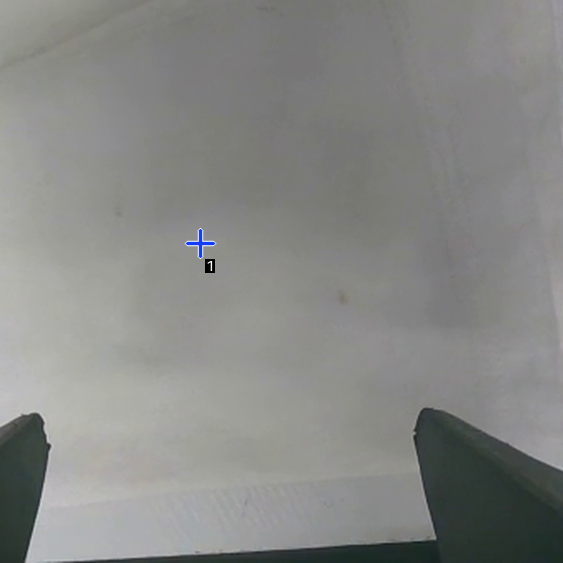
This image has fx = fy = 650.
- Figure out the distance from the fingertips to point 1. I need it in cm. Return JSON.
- {"value_cm": 5.4}
